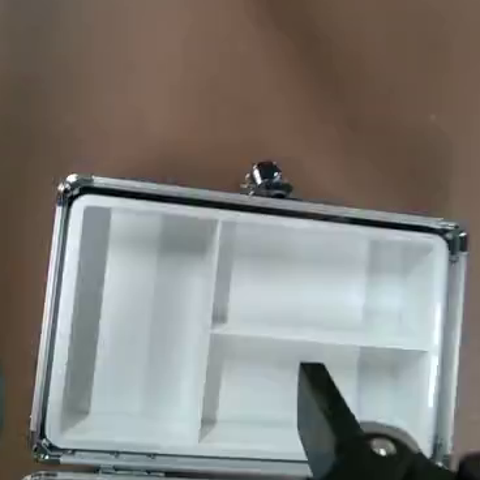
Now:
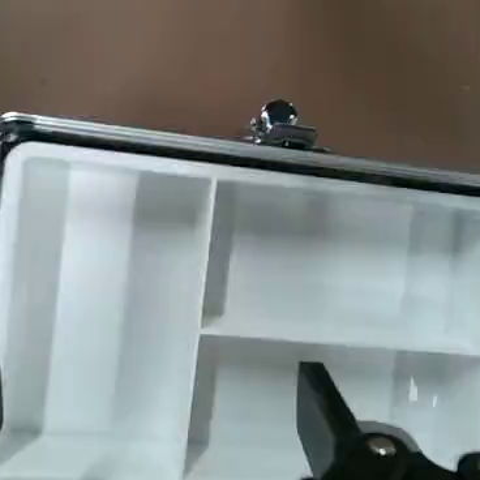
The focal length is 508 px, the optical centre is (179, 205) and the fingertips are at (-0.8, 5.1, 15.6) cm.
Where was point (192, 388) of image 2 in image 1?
[204, 375]
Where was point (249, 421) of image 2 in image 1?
[249, 401]
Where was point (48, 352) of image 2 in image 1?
[95, 351]
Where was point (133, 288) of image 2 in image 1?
[159, 300]
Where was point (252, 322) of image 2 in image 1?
[250, 325]
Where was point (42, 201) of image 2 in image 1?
[93, 236]
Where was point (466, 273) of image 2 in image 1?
[407, 287]
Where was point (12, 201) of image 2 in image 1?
[74, 237]
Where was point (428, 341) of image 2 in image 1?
[383, 339]
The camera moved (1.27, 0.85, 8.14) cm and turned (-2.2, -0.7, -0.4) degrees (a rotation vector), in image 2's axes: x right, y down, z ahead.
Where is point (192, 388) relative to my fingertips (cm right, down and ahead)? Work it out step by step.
Match in image 1: (204, 375)
Lens distortion: small
Without the rotation = (204, 375) rotated by (2.2, 0.7, 0.4) degrees = (209, 354)
Disparity in y = 354 - 388 = -34 px
Pixels from centre = 354 - 205 = 149 px
Depth = (focal length × move down - pixels from centre × move ahead) / disparity = (508 × 0.85 - 149 × 8.14) / (-34) = (431.8 - 1212.86) / (-34) = -781.06 / (-34) = 23.0 cm
Right of the camera = (x - centre x) × depth / focal length = (192 - 179) × 23.0 / 508 = 0.6 cm
Down from the camera = (y - centre y) × depth / focal length = (388 - 205) × 23.0 / 508 = 8.3 cm
From the fingertips = (right, down, depth) - fingertips = (0.6, 8.3, 23.0) - (-0.8, 5.1, 15.6) = (1.4, 3.2, 7.4) cm
Between the fingers? no
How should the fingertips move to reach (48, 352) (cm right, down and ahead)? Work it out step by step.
Match in image 1: (95, 351)
Lens distortion: small
Without the rotation = (95, 351) rotated by (2.2, 0.7, 0.4) degrees = (101, 329)
Disparity in x = 101 - 48 = 53 px
Pixels from centre = 101 - 179 = -78 px
Depth = (focal length × move right - pixels from centre × move ahead) / disparity = (508 × 1.27 - (-78) × 8.14) / 53 = (645.16 - (-634.92)) / 53 = 1280.08 / 53 = 24.2 cm
Right of the camera = (x - centre x) × depth / focal length = (48 - 179) × 24.2 / 508 = -6.2 cm
Down from the camera = (y - centre y) × depth / focal length = (352 - 205) × 24.2 / 508 = 7.0 cm
From the fingertips = (right, down, depth) - fingertips = (-6.2, 7.0, 24.2) - (-0.8, 5.1, 15.6) = (-5.4, 1.9, 8.6) cm
Between the fingers? no
